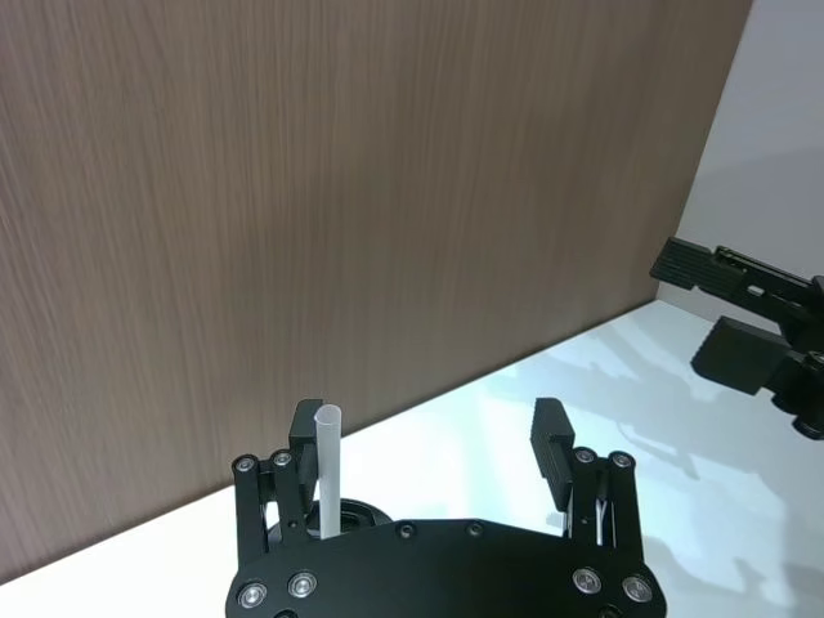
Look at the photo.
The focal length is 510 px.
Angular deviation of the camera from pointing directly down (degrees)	61 degrees
